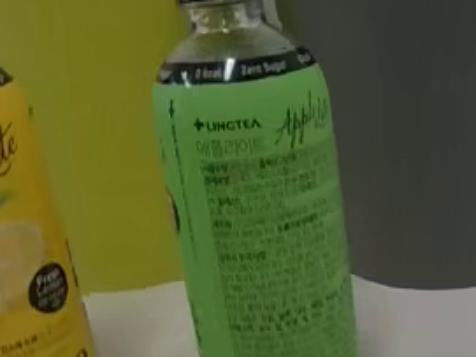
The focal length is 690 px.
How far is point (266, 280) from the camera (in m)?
0.237
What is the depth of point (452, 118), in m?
0.370
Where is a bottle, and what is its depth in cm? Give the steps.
Pixel: (246, 148)
Edges: (176, 222), (339, 198)
Span in pixels = √((339 - 176)² + (222 - 198)²) = 165 px
Physical span ≈ 5.8 cm
Depth = focal length · physical span / span in pixels = 690 · 5.8 / 165 = 24.3 cm
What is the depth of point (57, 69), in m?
0.402
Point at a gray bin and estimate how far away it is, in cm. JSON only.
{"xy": [447, 43], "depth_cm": 35.3}
